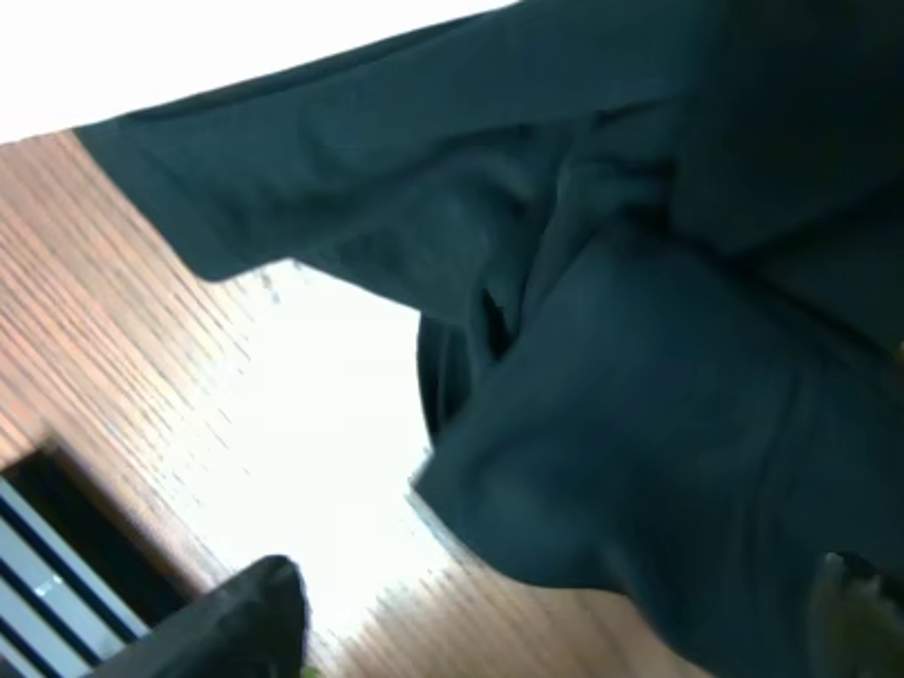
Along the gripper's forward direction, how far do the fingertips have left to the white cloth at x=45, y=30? Still 160 millimetres.
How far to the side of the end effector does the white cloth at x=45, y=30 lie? Just about 152 millimetres to the left.
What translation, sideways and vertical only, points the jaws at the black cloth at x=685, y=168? Move the gripper 34 millimetres to the right and 26 millimetres up.
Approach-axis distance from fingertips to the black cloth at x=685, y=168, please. About 126 millimetres.
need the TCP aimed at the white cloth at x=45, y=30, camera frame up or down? Should be up.
